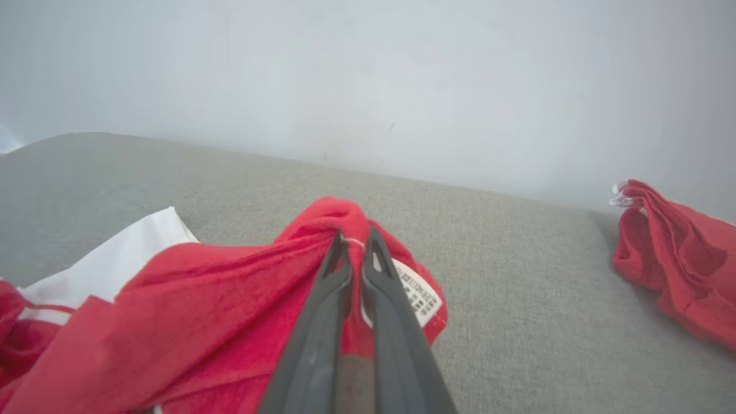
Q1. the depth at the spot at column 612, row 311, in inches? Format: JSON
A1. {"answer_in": 8}

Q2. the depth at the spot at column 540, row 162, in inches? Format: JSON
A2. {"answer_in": 16}

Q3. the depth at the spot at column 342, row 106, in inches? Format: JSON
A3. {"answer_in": 17}

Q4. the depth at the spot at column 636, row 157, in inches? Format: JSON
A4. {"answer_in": 14}

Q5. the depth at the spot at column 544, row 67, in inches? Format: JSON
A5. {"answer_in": 13}

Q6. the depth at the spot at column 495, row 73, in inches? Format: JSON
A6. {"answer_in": 14}

